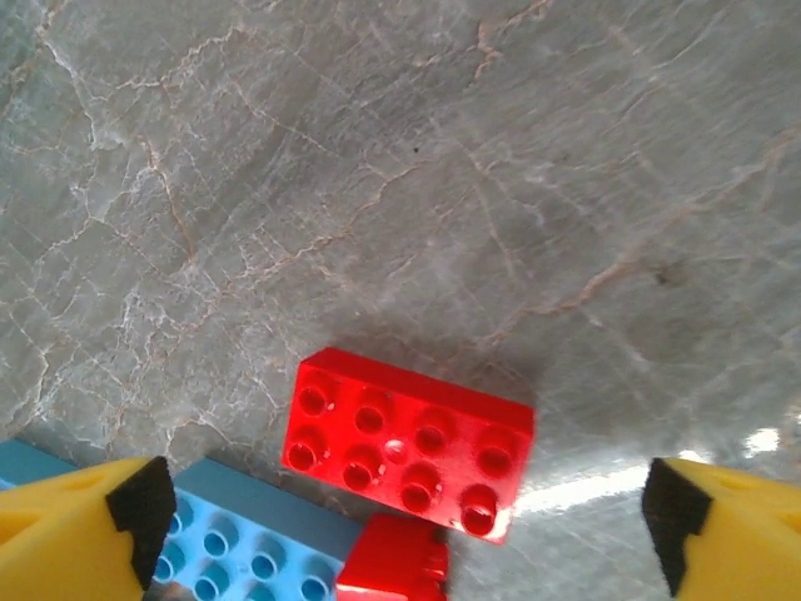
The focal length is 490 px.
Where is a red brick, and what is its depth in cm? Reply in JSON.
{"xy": [407, 442], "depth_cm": 12.6}
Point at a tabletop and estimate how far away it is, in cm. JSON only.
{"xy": [376, 189], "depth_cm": 14.0}
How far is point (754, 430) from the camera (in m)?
0.122
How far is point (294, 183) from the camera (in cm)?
14.6
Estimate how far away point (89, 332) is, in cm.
17.4
